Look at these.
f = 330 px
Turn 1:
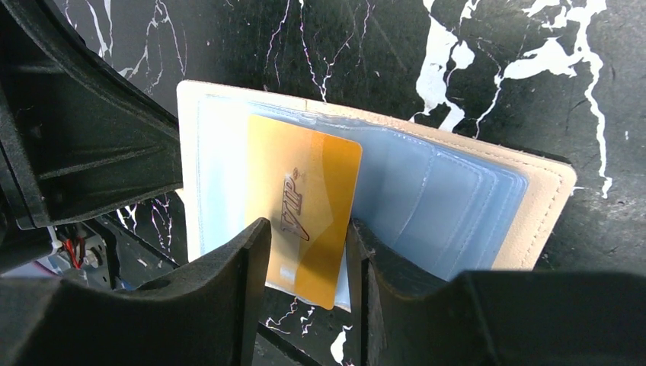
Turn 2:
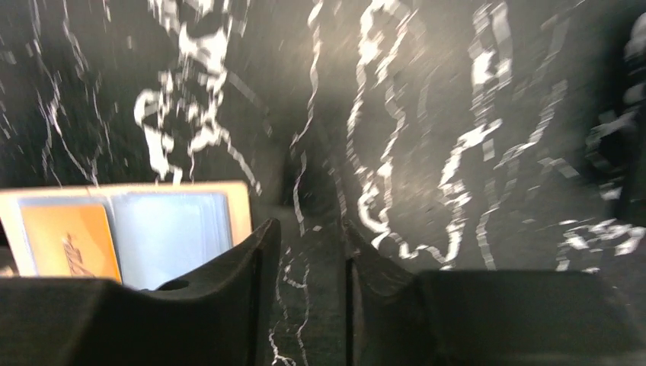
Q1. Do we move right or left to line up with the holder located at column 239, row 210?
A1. left

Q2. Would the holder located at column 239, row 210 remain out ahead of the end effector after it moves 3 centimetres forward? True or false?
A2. true

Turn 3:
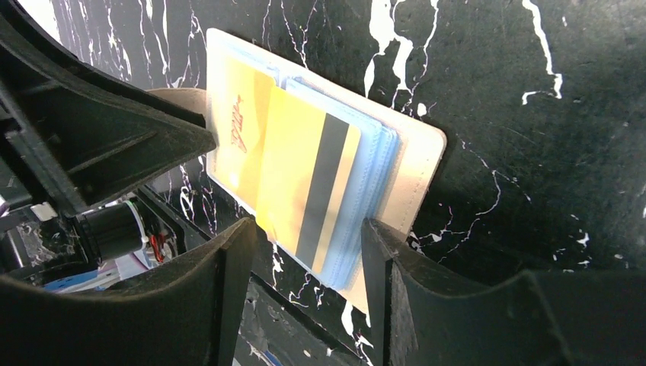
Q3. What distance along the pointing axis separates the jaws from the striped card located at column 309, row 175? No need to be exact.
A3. approx. 3 centimetres

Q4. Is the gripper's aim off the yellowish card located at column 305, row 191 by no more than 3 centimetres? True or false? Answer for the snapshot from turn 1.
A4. true

